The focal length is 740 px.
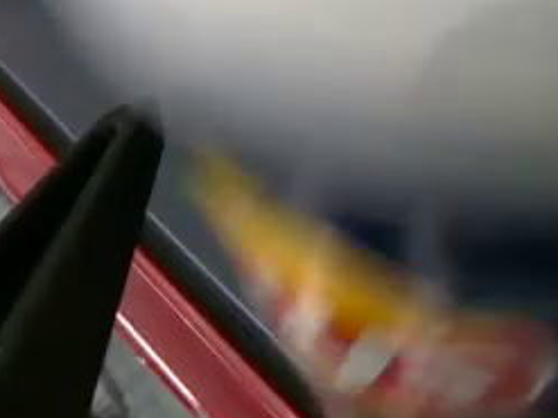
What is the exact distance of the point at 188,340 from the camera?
0.863 feet

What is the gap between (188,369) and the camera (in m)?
0.266

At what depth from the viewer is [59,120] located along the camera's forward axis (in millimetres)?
300

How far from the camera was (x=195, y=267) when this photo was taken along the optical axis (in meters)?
0.262

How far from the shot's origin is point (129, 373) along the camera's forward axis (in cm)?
124.2

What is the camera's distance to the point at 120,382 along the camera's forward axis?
123.1 cm

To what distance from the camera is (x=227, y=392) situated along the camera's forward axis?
25.4 centimetres

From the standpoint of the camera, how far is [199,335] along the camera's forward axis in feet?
0.849

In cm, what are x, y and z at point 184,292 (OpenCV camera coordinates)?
(-3.1, 2.8, 26.5)

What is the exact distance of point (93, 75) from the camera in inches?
12.18
